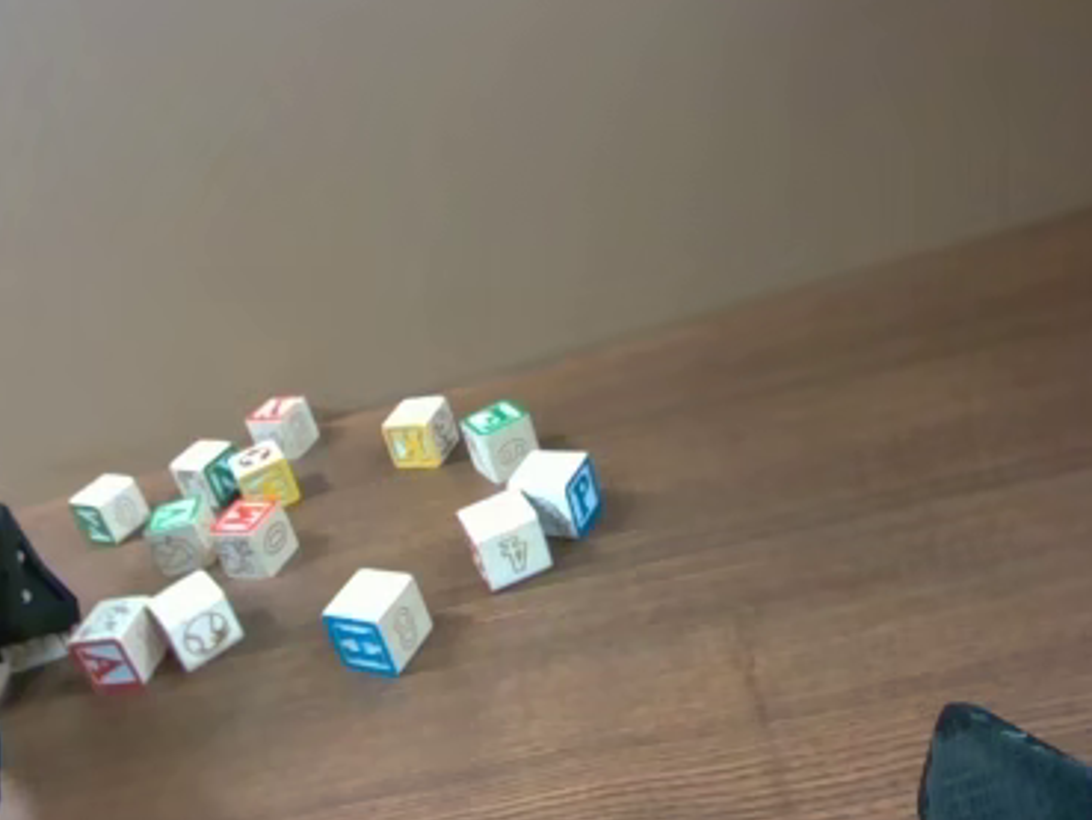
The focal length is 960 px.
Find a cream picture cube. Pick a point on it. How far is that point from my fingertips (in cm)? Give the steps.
Where the fingertips would meet: at (459, 749), depth: about 9.5 cm
Cream picture cube: at (501, 519), depth: about 42.3 cm
Ahead = object depth - fingertip depth = 42.3 - 9.5 = 32.8 cm
Right of the fingertips: about 1.8 cm
Down from the fingertips: about 1.9 cm
Distance = sqrt(ahead^2 + right^2 + down^2) = sqrt(32.8^2 + 1.8^2 + 1.9^2) = 32.9 cm
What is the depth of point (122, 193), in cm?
58.1
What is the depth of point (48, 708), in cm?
44.7
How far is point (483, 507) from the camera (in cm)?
43.4
